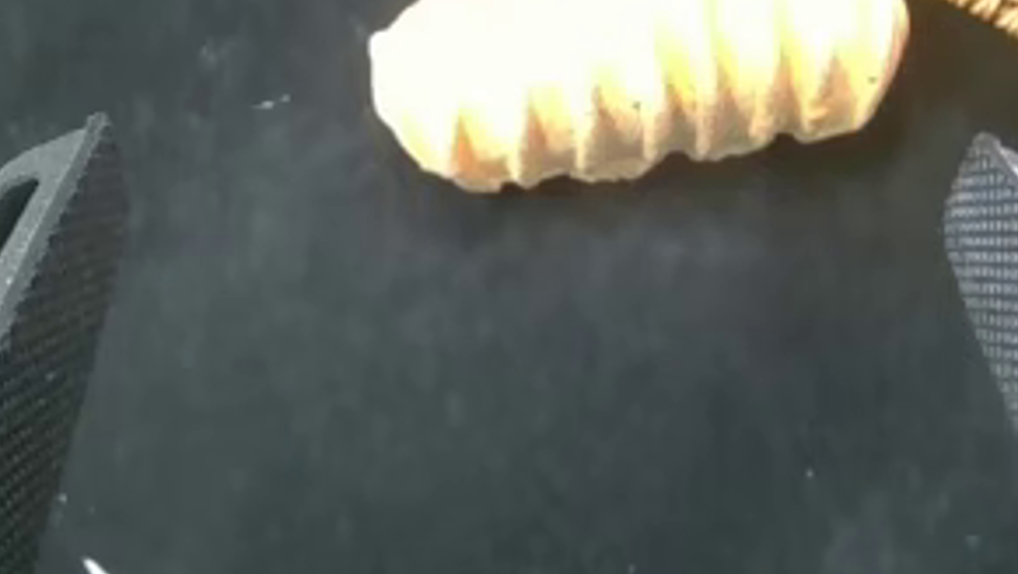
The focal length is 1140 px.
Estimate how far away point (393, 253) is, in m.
0.323
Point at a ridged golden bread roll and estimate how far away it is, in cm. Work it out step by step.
Location: (571, 71)
Edges: (377, 101), (902, 20)
Size in the image = sqrt((902 - 377)^2 + (101 - 20)^2) = 531 px
Real size ≈ 13.9 cm
Distance = focal length * real size / size in the image = 1140 * 13.9 / 531 = 29.8 cm
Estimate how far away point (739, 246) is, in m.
0.305
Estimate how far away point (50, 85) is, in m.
0.373
